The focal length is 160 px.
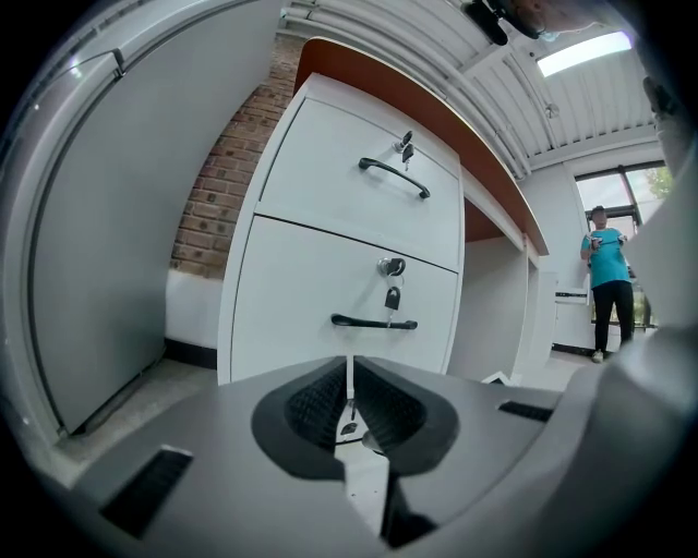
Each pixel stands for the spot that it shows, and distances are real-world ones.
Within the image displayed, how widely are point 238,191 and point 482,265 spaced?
107.9 centimetres

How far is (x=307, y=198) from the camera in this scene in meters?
0.151

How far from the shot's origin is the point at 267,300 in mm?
138

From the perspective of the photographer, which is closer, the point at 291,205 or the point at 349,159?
the point at 291,205

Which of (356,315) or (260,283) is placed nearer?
(260,283)

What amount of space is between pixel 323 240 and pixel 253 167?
70.6 centimetres

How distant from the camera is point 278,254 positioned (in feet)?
0.465

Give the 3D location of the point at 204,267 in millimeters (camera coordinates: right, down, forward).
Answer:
(-543, -45, 498)

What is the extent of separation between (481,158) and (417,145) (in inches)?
7.05

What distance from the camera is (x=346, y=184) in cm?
16.7

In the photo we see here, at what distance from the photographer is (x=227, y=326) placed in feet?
0.403

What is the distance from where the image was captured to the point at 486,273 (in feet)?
1.932

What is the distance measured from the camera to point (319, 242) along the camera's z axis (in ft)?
0.513

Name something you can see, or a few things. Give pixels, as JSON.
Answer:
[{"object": "person", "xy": [605, 273]}]

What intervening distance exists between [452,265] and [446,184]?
0.142 metres

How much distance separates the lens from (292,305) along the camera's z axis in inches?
5.78

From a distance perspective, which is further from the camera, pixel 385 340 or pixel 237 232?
pixel 385 340

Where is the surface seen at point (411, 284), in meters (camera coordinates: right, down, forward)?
(0.079, 0.007, 0.202)
